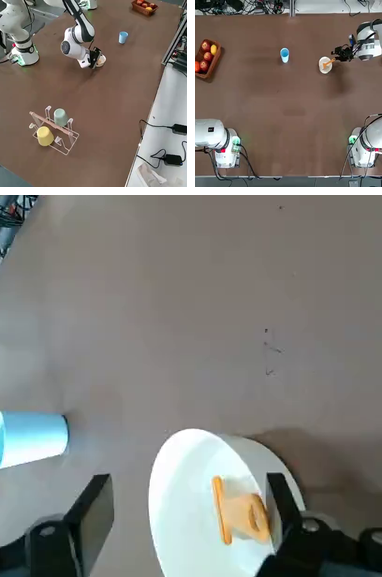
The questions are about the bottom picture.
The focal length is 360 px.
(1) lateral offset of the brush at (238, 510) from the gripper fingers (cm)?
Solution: The TCP must translate sideways to align with the brush at (238, 510), by 2.5 cm to the right.
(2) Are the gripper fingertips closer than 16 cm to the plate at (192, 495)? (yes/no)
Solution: yes
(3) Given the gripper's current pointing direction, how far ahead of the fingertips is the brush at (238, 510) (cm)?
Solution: Along where the gripper points, the separation between its tips and the brush at (238, 510) is 6.7 cm.
